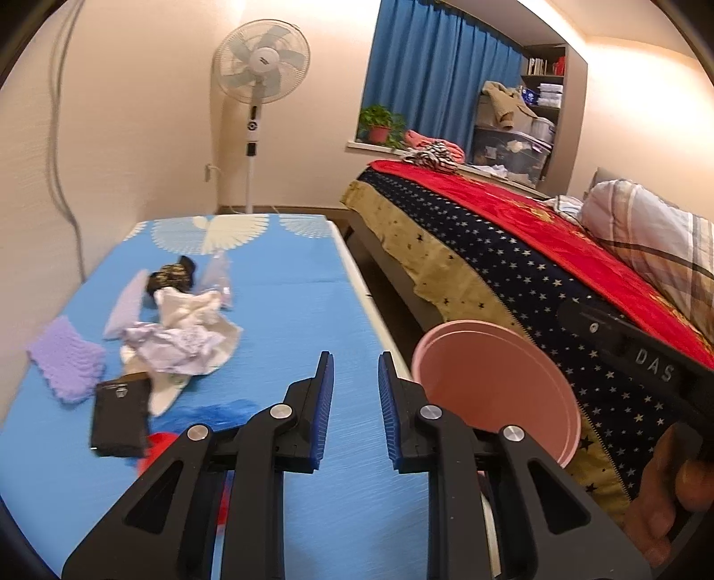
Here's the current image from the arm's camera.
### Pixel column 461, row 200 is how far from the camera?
Roughly 0.565 metres.

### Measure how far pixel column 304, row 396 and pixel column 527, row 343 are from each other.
Roughly 0.391 metres.

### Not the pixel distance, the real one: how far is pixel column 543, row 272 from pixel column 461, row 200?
Roughly 0.284 metres.

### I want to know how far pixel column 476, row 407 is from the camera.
Roughly 0.416 metres.

